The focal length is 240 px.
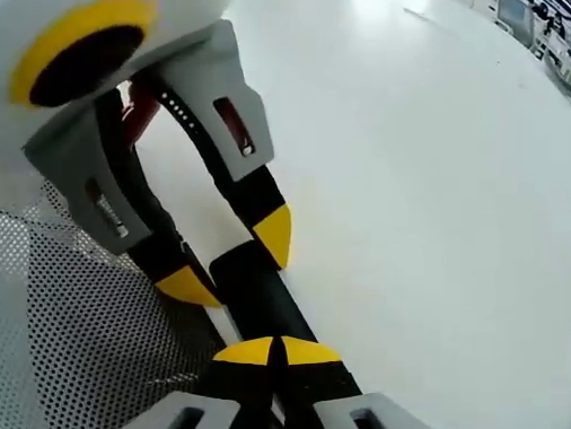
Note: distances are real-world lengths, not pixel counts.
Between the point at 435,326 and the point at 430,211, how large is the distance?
0.083 metres

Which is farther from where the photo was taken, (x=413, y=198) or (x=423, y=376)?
(x=413, y=198)

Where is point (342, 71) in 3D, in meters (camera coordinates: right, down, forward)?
(0.064, -0.159, 0.225)

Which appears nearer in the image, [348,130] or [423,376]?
[423,376]

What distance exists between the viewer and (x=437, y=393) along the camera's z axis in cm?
10.2

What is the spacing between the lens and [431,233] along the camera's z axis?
0.483 ft

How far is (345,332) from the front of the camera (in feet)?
0.427

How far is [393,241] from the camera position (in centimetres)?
14.9

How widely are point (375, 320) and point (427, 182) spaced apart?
11.2 cm

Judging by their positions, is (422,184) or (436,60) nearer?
(422,184)

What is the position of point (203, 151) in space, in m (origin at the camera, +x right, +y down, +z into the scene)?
(-0.033, -0.026, 0.090)

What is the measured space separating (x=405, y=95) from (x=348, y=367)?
0.817 ft

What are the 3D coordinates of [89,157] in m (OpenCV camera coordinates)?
(-0.068, -0.022, 0.061)

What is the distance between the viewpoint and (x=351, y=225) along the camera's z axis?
157 mm

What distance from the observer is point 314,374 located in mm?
70

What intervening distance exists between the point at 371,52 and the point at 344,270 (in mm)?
274

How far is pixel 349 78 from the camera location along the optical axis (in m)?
0.219

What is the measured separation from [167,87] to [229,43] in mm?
27

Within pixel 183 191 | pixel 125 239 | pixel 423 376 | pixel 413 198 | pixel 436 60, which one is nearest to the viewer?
pixel 125 239

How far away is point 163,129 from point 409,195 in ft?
0.795

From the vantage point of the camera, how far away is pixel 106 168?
6.7cm

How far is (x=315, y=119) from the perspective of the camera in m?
0.198

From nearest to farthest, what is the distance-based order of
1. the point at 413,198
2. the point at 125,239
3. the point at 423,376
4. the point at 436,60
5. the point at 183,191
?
the point at 125,239, the point at 423,376, the point at 413,198, the point at 183,191, the point at 436,60
